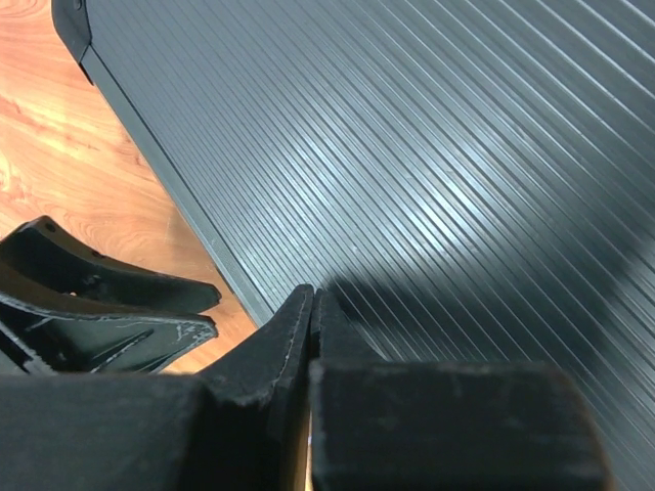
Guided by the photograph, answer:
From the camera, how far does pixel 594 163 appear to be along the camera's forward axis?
10.1cm

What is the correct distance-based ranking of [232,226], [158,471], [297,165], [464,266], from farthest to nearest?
1. [232,226]
2. [297,165]
3. [464,266]
4. [158,471]

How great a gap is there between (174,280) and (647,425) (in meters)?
0.254

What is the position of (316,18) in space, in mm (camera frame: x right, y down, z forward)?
(-3, -73, 141)

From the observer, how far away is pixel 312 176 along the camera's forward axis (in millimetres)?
149

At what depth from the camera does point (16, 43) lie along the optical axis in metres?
0.459

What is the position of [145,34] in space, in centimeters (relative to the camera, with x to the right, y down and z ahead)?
(-8.0, -9.3, 19.1)

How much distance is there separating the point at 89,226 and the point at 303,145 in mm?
352

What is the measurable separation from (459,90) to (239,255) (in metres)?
0.100

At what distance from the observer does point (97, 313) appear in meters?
0.237

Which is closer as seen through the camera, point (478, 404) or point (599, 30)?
point (478, 404)

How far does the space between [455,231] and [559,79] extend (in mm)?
45

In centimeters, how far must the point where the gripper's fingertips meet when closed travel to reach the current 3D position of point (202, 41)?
11.0

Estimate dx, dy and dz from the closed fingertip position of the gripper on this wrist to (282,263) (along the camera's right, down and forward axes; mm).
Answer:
(-12, -11, 11)

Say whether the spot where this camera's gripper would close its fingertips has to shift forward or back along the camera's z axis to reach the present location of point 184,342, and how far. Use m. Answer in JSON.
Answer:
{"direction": "forward", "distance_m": 0.110}

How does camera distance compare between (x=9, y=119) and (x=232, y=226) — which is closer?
(x=232, y=226)

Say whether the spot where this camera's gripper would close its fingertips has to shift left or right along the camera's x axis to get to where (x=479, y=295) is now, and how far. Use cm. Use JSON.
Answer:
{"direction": "right", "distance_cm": 4.6}

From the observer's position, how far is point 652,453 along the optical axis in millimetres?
101

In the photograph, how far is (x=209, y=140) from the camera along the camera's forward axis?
177mm

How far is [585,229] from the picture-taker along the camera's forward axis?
0.341ft

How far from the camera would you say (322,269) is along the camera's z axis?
0.492 ft

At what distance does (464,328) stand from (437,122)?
0.059 meters

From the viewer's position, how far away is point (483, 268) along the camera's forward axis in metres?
0.119

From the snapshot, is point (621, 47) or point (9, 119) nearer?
point (621, 47)

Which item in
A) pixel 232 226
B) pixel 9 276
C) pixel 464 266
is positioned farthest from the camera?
pixel 9 276

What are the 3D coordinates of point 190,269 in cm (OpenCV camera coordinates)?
(-10.7, 1.9, 34.5)
